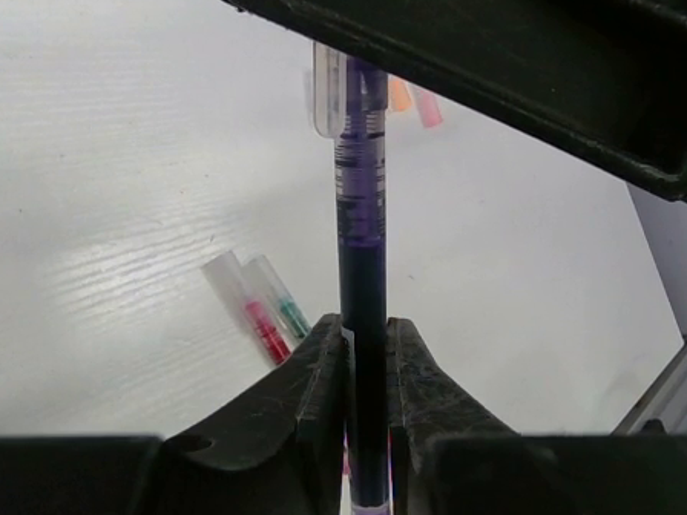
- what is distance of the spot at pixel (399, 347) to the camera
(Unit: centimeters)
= 11.6
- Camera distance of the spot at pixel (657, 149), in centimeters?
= 9.5
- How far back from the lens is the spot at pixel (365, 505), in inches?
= 5.1
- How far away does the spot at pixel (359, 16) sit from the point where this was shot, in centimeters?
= 9.4
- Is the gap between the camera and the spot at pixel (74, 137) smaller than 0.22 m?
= no
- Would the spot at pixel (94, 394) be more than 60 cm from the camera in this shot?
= no
